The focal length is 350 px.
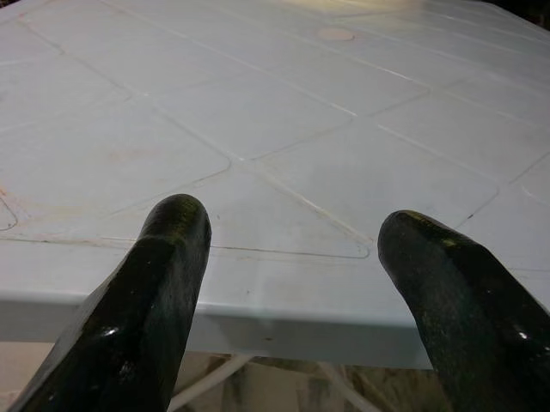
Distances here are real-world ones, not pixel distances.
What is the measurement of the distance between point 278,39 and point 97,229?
30.5cm

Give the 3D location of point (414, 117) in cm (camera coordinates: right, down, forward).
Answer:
(10.5, -6.8, 26.9)

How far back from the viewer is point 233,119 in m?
0.24

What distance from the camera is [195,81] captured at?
279 mm

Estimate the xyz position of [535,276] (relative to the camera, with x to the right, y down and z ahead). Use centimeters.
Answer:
(11.8, 3.3, 15.9)

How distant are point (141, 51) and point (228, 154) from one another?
0.577 ft

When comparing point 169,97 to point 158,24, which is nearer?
point 169,97

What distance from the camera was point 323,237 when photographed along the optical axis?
0.538ft

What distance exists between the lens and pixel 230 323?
0.14 metres

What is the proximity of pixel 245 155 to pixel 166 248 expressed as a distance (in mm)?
142

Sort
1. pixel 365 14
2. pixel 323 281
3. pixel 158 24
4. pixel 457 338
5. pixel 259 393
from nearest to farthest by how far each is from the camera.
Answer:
pixel 457 338 < pixel 323 281 < pixel 158 24 < pixel 365 14 < pixel 259 393

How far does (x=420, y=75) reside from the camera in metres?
0.34

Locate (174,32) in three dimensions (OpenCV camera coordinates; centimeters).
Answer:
(-10.8, -17.9, 36.1)

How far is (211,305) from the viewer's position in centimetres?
13.2

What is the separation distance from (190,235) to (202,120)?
0.553 ft

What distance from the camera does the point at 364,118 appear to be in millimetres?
262

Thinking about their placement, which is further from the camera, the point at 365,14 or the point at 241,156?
the point at 365,14

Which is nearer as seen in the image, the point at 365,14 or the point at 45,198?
the point at 45,198

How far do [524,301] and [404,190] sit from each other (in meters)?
0.14

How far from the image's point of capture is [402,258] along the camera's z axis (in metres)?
0.09

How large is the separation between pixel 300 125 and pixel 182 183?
0.10 metres

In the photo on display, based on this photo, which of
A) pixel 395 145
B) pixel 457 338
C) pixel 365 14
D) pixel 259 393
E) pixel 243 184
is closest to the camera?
pixel 457 338

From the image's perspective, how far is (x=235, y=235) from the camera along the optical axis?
0.16m
